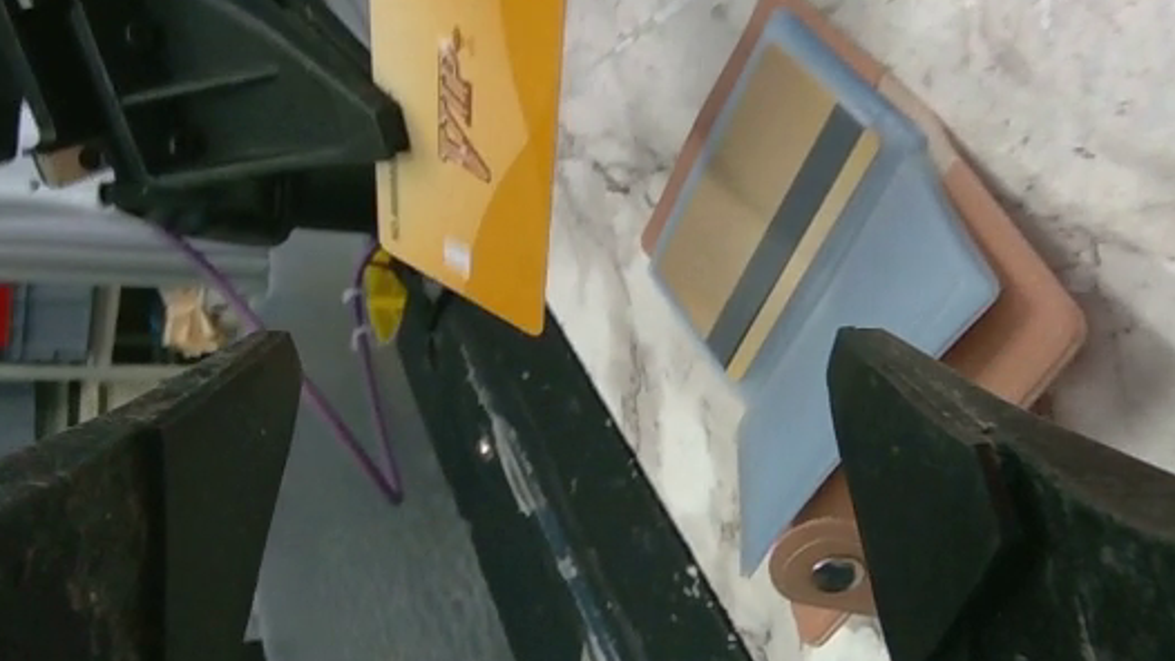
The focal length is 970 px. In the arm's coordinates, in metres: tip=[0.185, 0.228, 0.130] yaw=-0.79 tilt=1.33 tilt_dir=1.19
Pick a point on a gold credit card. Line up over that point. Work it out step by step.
Gold credit card: at (789, 148)
Where the gripper would land: (1043, 366)
Offset right in the picture ~ -0.060 m
Offset up in the picture ~ 0.063 m
Picture right, in the arm's axes = (cos(yaw), sin(yaw)) = (cos(-0.79), sin(-0.79)) = (0.704, -0.710)
Picture up, in the arm's axes = (-sin(yaw), cos(yaw)) = (0.710, 0.704)
Move = offset right * picture right + offset up * picture up = -0.060 * (0.704, -0.710) + 0.063 * (0.710, 0.704) = (0.002, 0.087) m
Target = tip + move = (0.185, 0.228) + (0.002, 0.087) = (0.187, 0.315) m
Length of the move = sqrt(0.002**2 + 0.087**2) = 0.087 m
Lined up already (within 0.02 m)? 0.087 >= 0.02, so no
